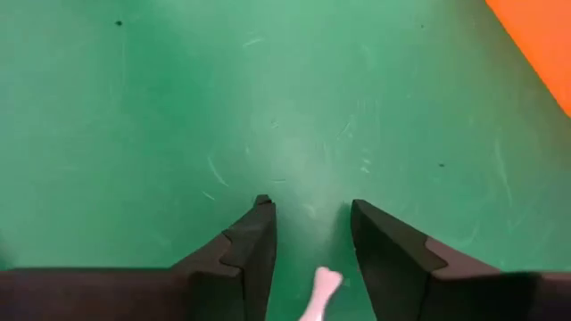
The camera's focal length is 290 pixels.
Question: Depth estimate for the spot at <107, 200>, please.
Answer: I'd estimate 10.5 centimetres.

Question: How far would I have to move to get from the spot at <319, 246> to the spot at <169, 20> in a straight line?
Answer: Close to 10.9 centimetres.

Question: Distance of the spot at <319, 246> from camera < 7 centimetres? Reply YES or NO.
Answer: NO

Question: Who's farther from the camera here, the spot at <42, 253> or the spot at <489, 62>?
Answer: I think the spot at <489, 62>.

Question: Compute the depth of the spot at <345, 161> in camera coordinates.
Answer: Maybe 11.4 centimetres.

Question: i need the depth for the spot at <169, 20>
Answer: Approximately 11.8 centimetres.

